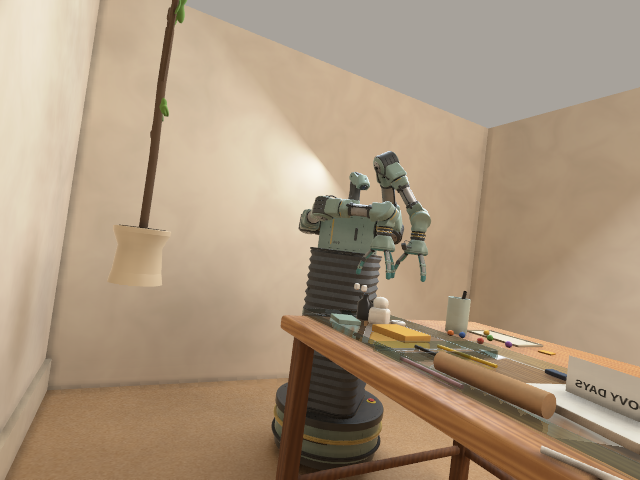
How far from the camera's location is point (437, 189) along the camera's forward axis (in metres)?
3.47

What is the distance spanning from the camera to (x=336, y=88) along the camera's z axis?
292.7cm

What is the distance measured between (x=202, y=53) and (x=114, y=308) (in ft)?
5.68

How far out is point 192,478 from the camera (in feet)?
4.91

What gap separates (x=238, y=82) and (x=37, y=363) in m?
2.04

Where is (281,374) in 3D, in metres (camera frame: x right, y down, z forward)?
(-0.290, 1.012, 2.778)

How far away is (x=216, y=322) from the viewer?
99.99 inches

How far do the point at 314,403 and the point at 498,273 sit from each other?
8.191 ft

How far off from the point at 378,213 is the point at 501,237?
2.56 meters

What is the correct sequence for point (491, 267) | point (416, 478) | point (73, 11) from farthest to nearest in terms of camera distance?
1. point (491, 267)
2. point (416, 478)
3. point (73, 11)

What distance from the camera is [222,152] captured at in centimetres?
252.5

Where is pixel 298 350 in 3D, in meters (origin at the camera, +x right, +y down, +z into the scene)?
(-0.072, 0.371, 1.238)

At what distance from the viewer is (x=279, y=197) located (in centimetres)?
272.9

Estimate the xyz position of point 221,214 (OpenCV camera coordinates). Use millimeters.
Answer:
(-676, -175, 2534)

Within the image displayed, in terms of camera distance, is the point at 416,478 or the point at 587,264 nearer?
the point at 416,478

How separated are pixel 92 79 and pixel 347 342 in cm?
219.0

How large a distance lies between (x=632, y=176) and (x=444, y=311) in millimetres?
1793

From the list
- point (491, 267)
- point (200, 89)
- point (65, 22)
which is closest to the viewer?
point (65, 22)

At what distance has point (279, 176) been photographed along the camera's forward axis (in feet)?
8.94

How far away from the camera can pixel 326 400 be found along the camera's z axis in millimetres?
1662

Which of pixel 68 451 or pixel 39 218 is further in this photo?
pixel 68 451

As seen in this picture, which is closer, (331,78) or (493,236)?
(331,78)

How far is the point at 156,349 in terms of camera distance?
7.763ft
